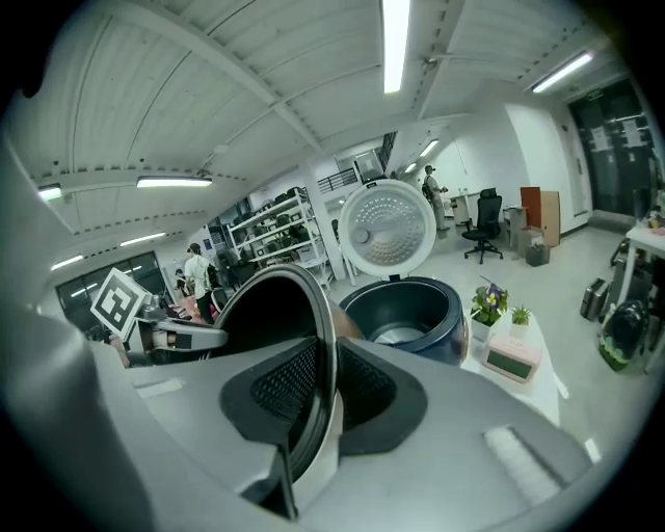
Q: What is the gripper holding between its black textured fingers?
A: A round, dark-lined metal pot
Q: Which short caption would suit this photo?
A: Robot gripper at work in a bright workshop
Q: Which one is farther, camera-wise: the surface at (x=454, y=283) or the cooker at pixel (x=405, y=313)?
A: the surface at (x=454, y=283)
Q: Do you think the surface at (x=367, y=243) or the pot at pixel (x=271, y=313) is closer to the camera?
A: the pot at pixel (x=271, y=313)
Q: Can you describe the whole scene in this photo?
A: A fisheye view shows a gripper with black textured fingers holding a round pot, next to an open cooker with its lid raised. A small pink device and potted plants sit on a white table to the right. Behind them is a bright workshop with shelves, an office chair, ceiling lights and a few people.
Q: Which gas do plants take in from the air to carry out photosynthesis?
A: Plants take in carbon dioxide for photosynthesis.
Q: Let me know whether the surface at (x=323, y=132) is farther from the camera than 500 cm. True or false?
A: false
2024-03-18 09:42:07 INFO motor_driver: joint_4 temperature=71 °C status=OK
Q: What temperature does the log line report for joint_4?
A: 71 °C
